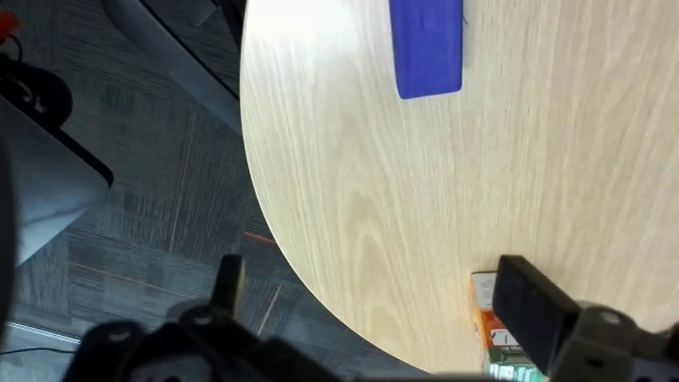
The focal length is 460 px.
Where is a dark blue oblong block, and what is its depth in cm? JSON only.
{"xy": [425, 10], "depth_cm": 34.4}
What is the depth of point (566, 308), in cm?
12.5
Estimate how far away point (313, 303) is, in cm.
179.1
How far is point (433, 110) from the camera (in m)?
0.417
